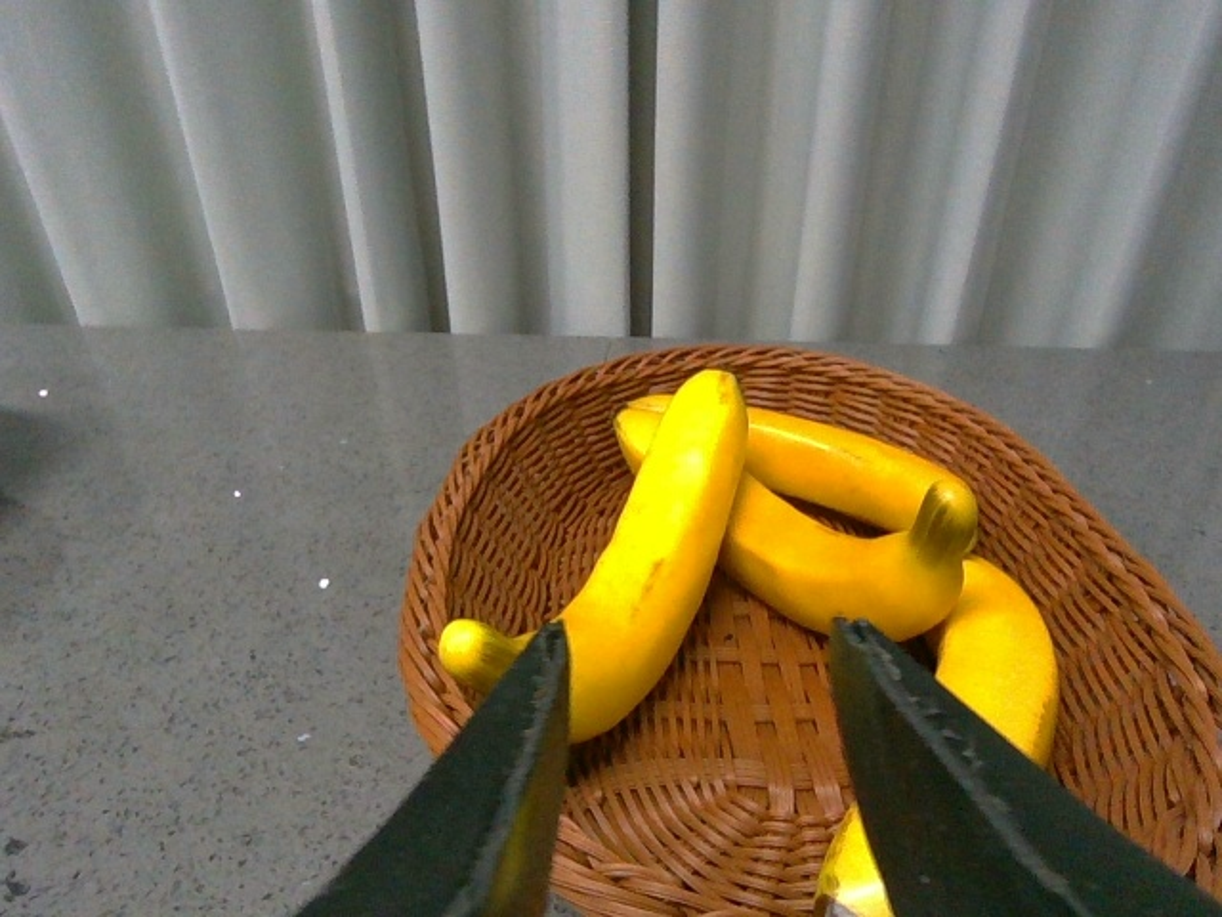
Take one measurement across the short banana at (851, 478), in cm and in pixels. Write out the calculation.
Real size: about 3.8 cm
Endpoints: (841, 510), (867, 436)
Size in the image = sqrt((867 - 841)^2 + (510 - 436)^2) = 78 px
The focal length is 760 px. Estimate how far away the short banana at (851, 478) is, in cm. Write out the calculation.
Distance = focal length * real size / size in the image = 760 * 3.8 / 78 = 37.0 cm
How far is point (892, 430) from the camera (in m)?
0.398
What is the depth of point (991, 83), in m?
0.537
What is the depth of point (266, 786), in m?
0.265
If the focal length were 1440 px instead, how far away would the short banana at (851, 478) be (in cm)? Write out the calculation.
Distance = focal length * real size / size in the image = 1440 * 3.8 / 78 = 70.2 cm
